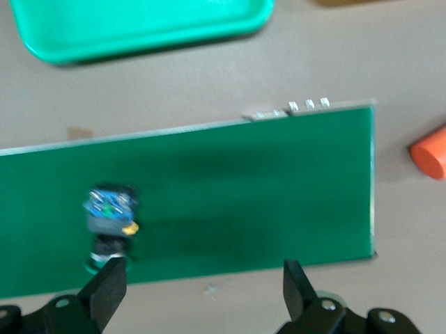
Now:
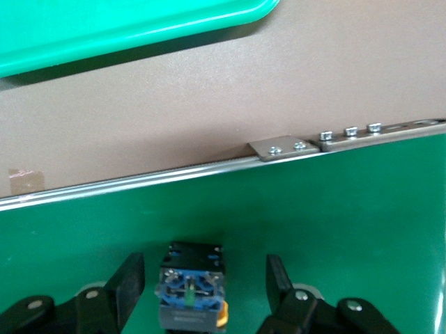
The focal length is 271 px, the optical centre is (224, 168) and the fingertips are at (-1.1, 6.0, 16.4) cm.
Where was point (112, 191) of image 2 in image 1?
[141, 137]
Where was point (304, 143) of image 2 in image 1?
[279, 111]
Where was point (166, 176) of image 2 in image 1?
[180, 129]
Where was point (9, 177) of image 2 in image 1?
[67, 132]
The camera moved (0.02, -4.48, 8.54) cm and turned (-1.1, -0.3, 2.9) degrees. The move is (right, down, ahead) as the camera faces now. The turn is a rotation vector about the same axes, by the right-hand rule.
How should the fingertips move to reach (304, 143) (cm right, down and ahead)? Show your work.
In image 1: (279, 111)
Lens distortion: small
Without the rotation = (279, 111) rotated by (1.1, 0.3, -2.9) degrees = (278, 103)
Disparity in y = 103 - 143 = -40 px
Pixels from centre = 103 - 168 = -65 px
Depth = (focal length * move down - pixels from centre * move ahead) / disparity = (271 * (-4.48) - (-65) * 8.54) / (-40) = (-1214.08 - (-555.1)) / (-40) = -658.98 / (-40) = 16.5 cm
Right of the camera = (x - centre x) * depth / focal length = (304 - 224) * 16.5 / 271 = 4.9 cm
Down from the camera = (y - centre y) * depth / focal length = (143 - 168) * 16.5 / 271 = -1.5 cm
Offset = (right, down, depth) - fingertips = (4.9, -1.5, 16.5) - (-1.1, 6.0, 16.4) = (6.0, -7.5, 0.1) cm
Between the fingers? no
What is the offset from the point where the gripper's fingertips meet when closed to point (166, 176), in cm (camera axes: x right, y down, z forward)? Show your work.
In image 1: (180, 129)
Lens distortion: small
Without the rotation = (180, 129) rotated by (1.1, 0.3, -2.9) degrees = (179, 126)
Disparity in y = 126 - 176 = -50 px
Pixels from centre = 126 - 168 = -42 px
Depth = (focal length * move down - pixels from centre * move ahead) / disparity = (271 * (-4.48) - (-42) * 8.54) / (-50) = (-1214.08 - (-358.68)) / (-50) = -855.4 / (-50) = 17.1 cm
Right of the camera = (x - centre x) * depth / focal length = (166 - 224) * 17.1 / 271 = -3.7 cm
Down from the camera = (y - centre y) * depth / focal length = (176 - 168) * 17.1 / 271 = 0.5 cm
Offset = (right, down, depth) - fingertips = (-3.7, 0.5, 17.1) - (-1.1, 6.0, 16.4) = (-2.6, -5.5, 0.7) cm
Between the fingers? no
